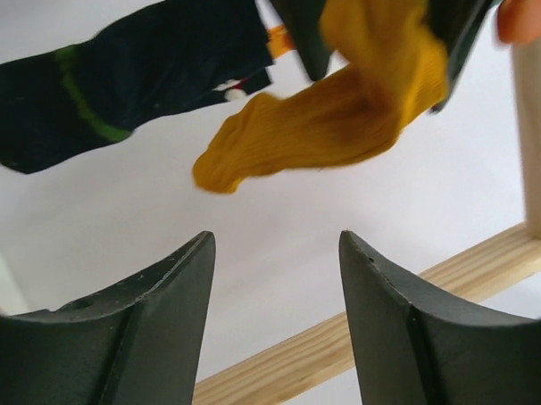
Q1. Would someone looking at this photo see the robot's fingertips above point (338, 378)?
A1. yes

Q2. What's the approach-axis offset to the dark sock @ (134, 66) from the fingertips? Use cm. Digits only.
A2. 16.9

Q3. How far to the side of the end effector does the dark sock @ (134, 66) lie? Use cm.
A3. left 11.3

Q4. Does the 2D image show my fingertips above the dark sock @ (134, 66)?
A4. no

